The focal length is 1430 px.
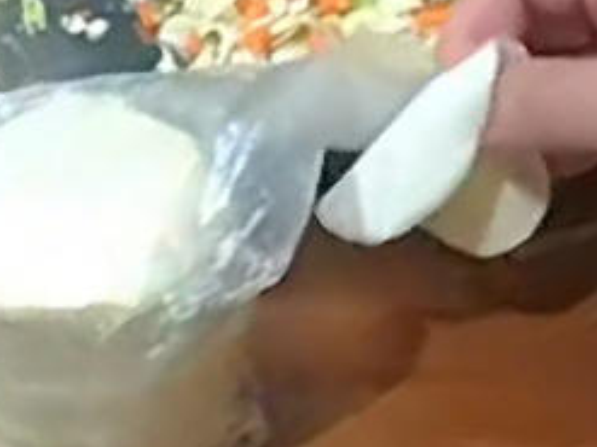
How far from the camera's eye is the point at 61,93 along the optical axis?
32.7cm

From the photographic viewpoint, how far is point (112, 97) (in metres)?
0.33

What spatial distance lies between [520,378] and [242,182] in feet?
0.41

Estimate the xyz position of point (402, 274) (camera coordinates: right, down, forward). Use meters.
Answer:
(0.029, 0.014, 0.421)

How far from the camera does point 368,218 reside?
34.7cm

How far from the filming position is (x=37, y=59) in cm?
44.0

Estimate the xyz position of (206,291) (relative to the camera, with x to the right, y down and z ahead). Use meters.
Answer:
(-0.019, 0.014, 0.304)

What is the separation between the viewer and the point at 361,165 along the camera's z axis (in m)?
0.35

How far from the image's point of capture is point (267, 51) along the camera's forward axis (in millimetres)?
435

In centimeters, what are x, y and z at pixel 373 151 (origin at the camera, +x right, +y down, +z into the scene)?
(1.8, -1.7, 34.8)

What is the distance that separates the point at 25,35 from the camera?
44.3 centimetres

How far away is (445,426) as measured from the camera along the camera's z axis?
38.5cm

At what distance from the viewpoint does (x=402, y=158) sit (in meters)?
0.34

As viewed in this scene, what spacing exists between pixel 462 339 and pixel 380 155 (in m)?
0.08
